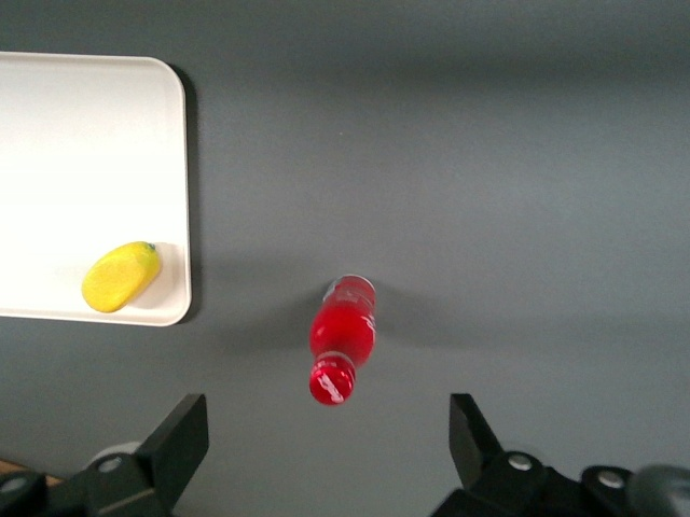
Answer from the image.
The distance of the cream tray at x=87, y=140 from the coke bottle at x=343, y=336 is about 13.1 inches.
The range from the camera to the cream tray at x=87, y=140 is 16.2 inches.
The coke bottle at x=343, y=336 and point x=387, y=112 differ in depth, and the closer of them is the coke bottle at x=343, y=336.
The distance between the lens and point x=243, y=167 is 16.2 inches.
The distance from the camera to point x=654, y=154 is 15.4 inches.
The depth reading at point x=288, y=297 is 17.1 inches.
